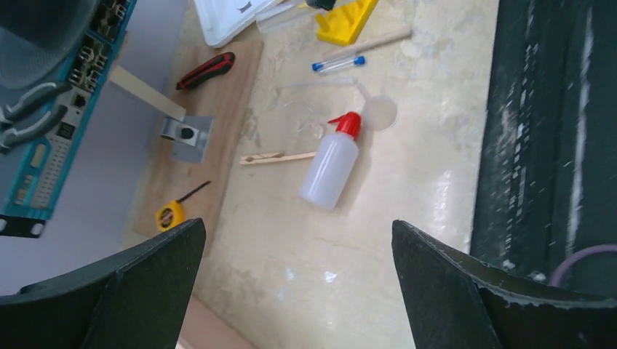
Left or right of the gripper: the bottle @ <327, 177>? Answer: right
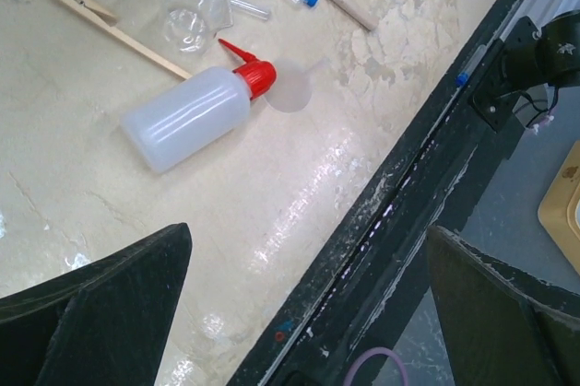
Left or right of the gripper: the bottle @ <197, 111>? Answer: left
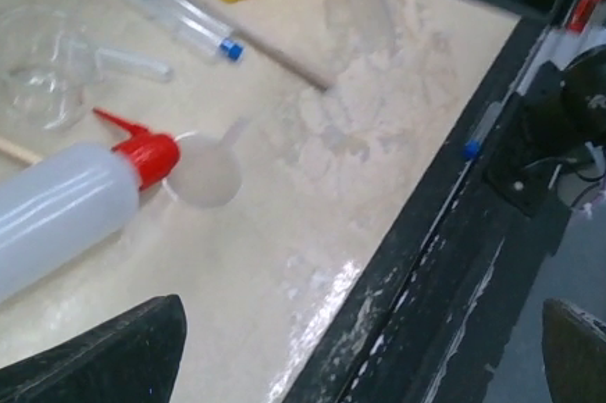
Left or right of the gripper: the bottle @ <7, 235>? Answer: left
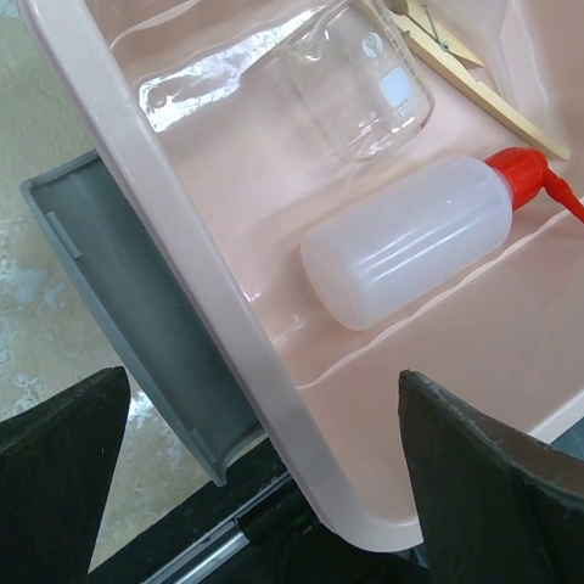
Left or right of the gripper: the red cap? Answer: right
